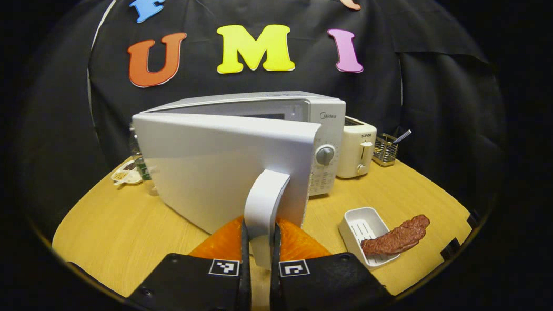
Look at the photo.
Give the depth of the door at (222, 168) relative to the camera. Round it. I'd estimate 14 cm.
Judging from the image, how far is point (275, 123) from the door at (222, 168)? Round it. That's roughly 6 cm.
Which is further into the scene, point (275, 123) or point (341, 224)? I think point (341, 224).
What's the distance from my viewpoint to point (258, 19)? Round it. Its depth is about 51 cm.
the depth at point (370, 123)? Round it. Its depth is about 78 cm.
